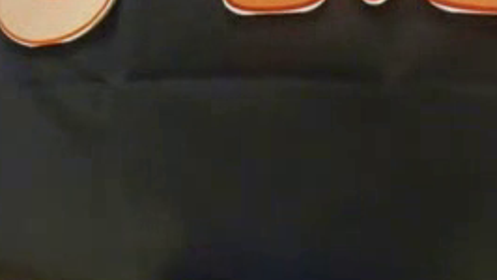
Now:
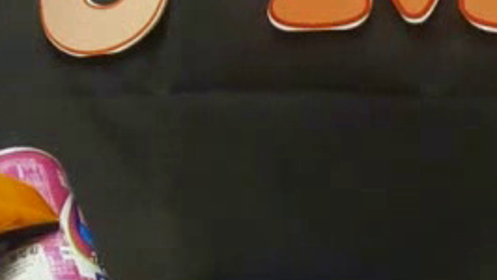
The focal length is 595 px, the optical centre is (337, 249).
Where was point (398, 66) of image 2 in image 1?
[358, 50]
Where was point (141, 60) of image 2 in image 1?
[93, 49]
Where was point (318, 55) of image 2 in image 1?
[275, 39]
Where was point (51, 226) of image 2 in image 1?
moved
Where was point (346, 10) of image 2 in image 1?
out of view
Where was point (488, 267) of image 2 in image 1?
[453, 255]
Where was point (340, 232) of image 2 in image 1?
[301, 221]
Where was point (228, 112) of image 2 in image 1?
[184, 100]
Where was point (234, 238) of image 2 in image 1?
[193, 229]
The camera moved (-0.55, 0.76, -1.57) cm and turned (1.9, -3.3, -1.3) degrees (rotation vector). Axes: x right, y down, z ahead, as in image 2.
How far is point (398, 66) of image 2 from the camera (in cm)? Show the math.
Same point in image 1: (358, 50)
Lens distortion: too large to triangulate
Depth ≈ 56.4 cm
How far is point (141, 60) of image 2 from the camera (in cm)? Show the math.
Same point in image 1: (93, 49)
Lens distortion: too large to triangulate
Depth ≈ 67.8 cm
